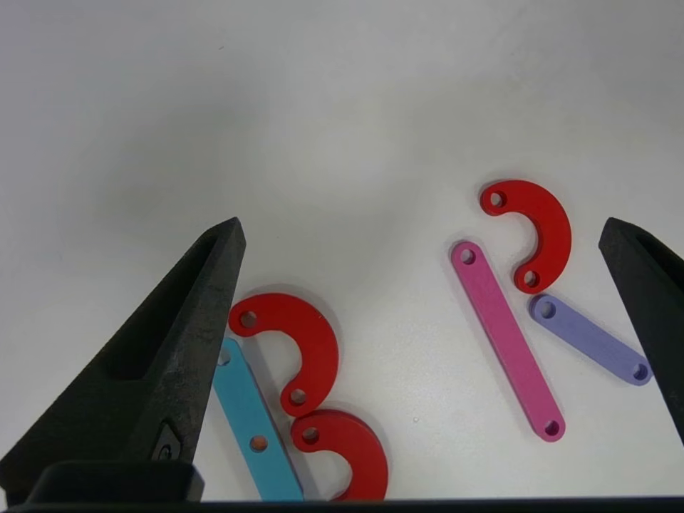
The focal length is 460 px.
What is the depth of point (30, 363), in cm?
24.1
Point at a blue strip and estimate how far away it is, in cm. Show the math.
Position in the image: (234, 382)
Edges: (233, 432), (270, 416)
Apparent size = √((270 − 233)² + (432 − 416)²) = 40 px
True size ≈ 2.1 cm
Depth = focal length × true size ÷ apparent size = 460 × 2.1 ÷ 40 = 24.1 cm
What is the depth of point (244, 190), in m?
0.256
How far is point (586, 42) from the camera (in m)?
0.283
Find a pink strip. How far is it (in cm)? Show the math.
Position in the image: (469, 261)
Edges: (459, 242), (556, 440)
Apparent size = √((556 − 459)² + (440 − 242)²) = 220 px
True size ≈ 13.2 cm
Depth = focal length × true size ÷ apparent size = 460 × 13.2 ÷ 220 = 27.6 cm
